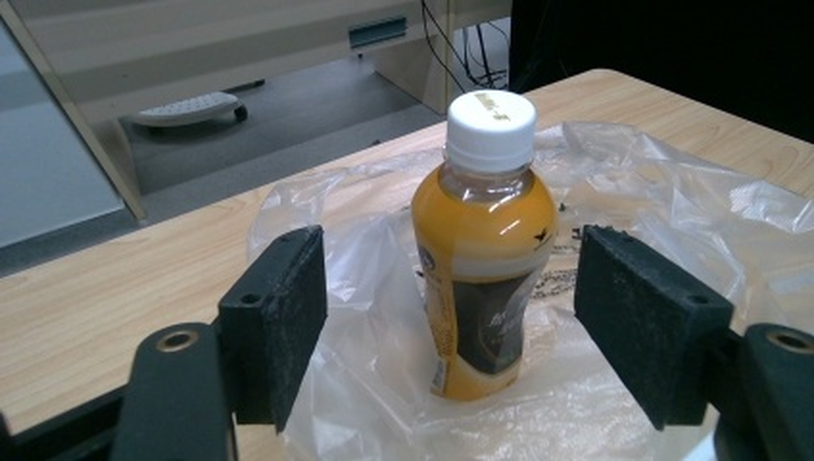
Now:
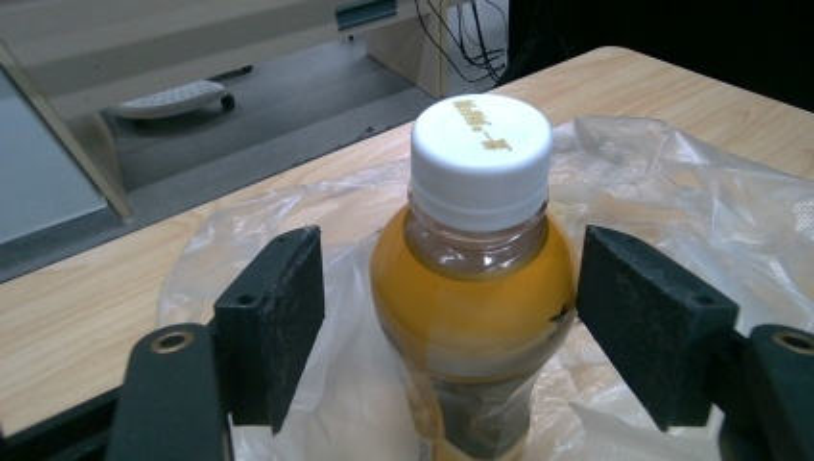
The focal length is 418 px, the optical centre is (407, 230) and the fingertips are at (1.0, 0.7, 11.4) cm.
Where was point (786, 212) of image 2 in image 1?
[726, 197]
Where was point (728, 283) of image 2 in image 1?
[686, 257]
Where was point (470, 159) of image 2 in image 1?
[485, 125]
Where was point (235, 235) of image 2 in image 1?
[292, 204]
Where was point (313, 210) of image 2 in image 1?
[350, 190]
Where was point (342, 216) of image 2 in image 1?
[372, 197]
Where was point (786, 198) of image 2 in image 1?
[726, 187]
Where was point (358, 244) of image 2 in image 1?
[389, 214]
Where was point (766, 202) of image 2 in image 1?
[712, 190]
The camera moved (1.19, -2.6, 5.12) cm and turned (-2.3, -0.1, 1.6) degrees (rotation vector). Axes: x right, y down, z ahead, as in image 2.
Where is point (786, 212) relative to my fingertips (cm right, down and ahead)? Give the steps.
Same point in image 1: (726, 197)
Lens distortion: small
Without the rotation = (726, 197) rotated by (2.3, 0.1, -1.6) degrees = (727, 171)
Shift in x = 727 - 786 = -59 px
Pixels from centre = 727 - 407 = 320 px
Depth = (focal length * move right - pixels from centre * move ahead) / shift = (418 * 1.19 - 320 * 5.12) / (-59) = (497.42 - 1638.4) / (-59) = -1140.98 / (-59) = 19.3 cm
Right of the camera ≈ 17.7 cm
Down from the camera ≈ -0.9 cm
From the fingertips = (right, down, depth) - fingertips = (17.7, -0.9, 19.3) - (1.0, 0.7, 11.4) = (16.7, -1.6, 7.9) cm
Would closing now pinch that exact spot? no
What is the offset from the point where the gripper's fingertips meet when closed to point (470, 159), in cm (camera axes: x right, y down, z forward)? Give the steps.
Same point in image 1: (485, 125)
Lens distortion: small
Without the rotation = (485, 125) rotated by (2.3, 0.1, -1.6) degrees = (483, 105)
Shift in y = 105 - 159 = -54 px
Pixels from centre = 105 - 230 = -125 px
Depth = (focal length * move down - pixels from centre * move ahead) / shift = (418 * (-2.6) - (-125) * 5.12) / (-54) = (-1086.8 - (-640)) / (-54) = -446.8 / (-54) = 8.3 cm
Right of the camera = (x - centre x) * depth / focal length = (470 - 407) * 8.3 / 418 = 1.3 cm
Down from the camera = (y - centre y) * depth / focal length = (159 - 230) * 8.3 / 418 = -1.4 cm
From the fingertips = (right, down, depth) - fingertips = (1.3, -1.4, 8.3) - (1.0, 0.7, 11.4) = (0.3, -2.1, -3.1) cm
Would closing now pinch that exact spot? no
